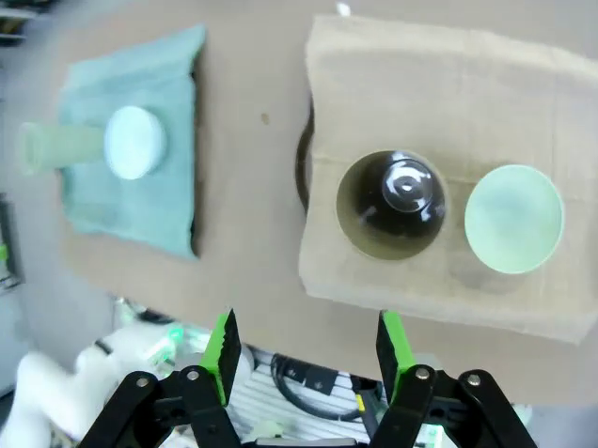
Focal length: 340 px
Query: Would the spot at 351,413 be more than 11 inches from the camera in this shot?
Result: yes
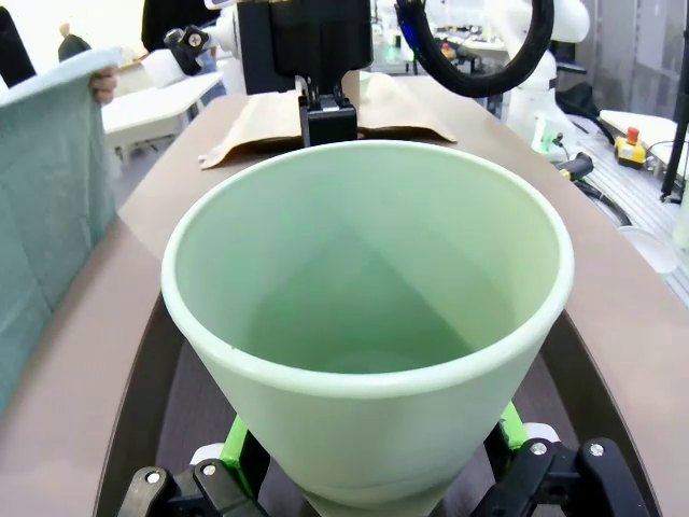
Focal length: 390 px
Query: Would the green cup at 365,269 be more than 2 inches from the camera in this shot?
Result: yes
